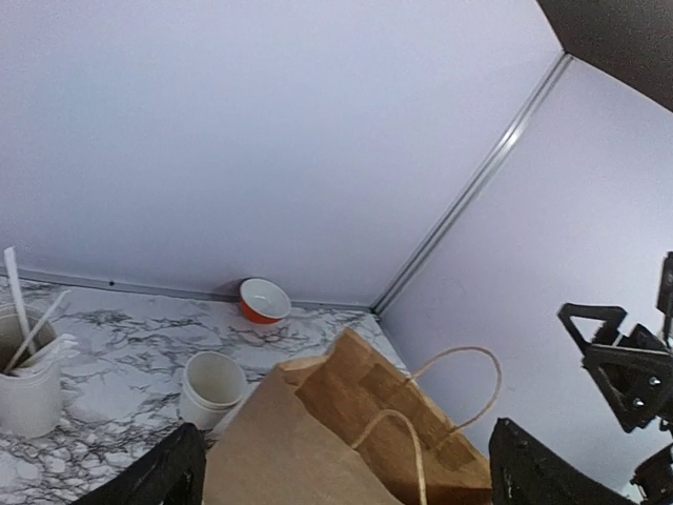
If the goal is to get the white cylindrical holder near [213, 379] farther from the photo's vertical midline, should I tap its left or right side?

right

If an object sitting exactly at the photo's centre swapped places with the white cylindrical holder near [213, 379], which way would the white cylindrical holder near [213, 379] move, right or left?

right

